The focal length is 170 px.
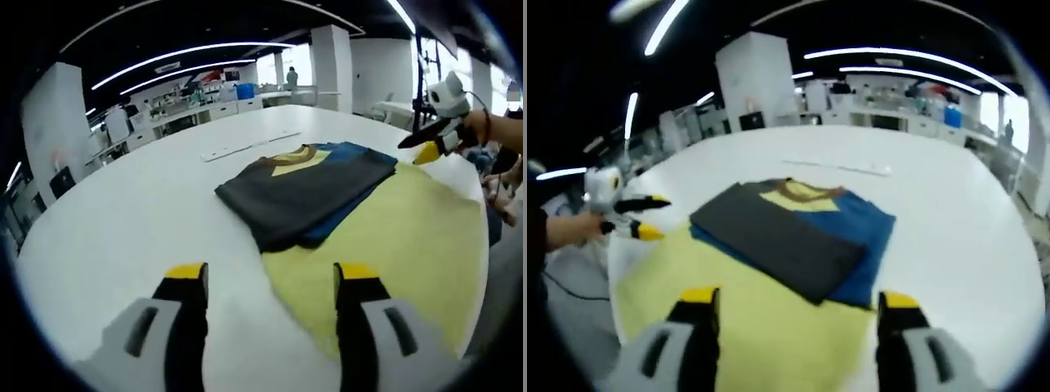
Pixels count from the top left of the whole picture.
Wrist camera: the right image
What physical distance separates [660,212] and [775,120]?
104.67 inches

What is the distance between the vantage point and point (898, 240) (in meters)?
0.19

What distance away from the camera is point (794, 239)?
0.22 meters

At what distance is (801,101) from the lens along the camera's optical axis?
2224 millimetres

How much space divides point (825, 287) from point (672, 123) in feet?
18.78

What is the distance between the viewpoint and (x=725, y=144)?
957 mm

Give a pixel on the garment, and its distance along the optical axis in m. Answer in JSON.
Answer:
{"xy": [788, 233], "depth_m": 0.235}

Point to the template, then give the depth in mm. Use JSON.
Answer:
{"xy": [731, 311], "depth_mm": 151}

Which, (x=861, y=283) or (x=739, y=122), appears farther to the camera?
(x=739, y=122)

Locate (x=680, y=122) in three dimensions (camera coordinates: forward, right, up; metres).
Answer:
(3.829, -3.456, 2.664)

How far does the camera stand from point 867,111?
1.90 meters

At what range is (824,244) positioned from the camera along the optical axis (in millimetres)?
210

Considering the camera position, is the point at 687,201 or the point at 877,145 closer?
the point at 687,201

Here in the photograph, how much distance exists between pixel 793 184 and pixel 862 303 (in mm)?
264

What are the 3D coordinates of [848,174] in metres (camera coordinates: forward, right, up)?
(0.365, 0.118, 0.080)

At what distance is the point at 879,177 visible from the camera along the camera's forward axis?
0.34m

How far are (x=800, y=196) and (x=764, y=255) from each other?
140 millimetres

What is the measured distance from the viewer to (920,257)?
0.541ft

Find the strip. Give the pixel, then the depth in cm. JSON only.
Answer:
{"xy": [838, 167], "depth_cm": 40.3}

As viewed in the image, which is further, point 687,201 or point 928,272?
point 687,201
